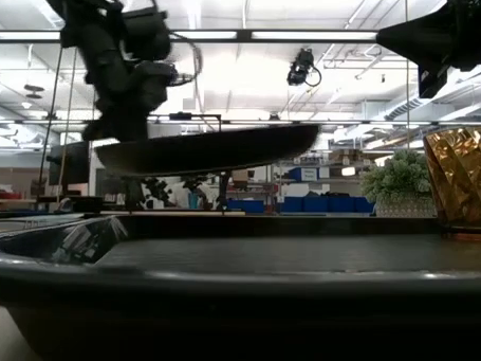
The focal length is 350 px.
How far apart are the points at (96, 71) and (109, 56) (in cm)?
2.7
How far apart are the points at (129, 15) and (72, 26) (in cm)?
8.5
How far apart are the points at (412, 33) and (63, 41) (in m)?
0.442
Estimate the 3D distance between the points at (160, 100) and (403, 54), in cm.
32.9
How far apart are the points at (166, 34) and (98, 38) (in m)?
0.100
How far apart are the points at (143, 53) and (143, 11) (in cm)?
6.5
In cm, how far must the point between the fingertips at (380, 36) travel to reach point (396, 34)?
1.9
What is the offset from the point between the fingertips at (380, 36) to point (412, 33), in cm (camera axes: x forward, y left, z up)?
-2.2, -2.4, -0.5
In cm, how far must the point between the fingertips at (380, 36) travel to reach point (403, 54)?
3.4
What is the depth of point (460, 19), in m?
0.347
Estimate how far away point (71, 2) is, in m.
0.461
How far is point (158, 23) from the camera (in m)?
0.507
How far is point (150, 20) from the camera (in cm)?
50.5
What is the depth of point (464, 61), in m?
0.389
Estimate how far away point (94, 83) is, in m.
0.476
